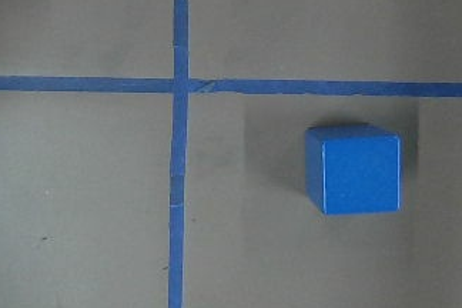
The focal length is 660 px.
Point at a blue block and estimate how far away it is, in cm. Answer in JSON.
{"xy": [350, 160], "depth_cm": 40.9}
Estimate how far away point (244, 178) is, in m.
0.46
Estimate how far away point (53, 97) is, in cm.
44.8
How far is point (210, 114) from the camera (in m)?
0.45
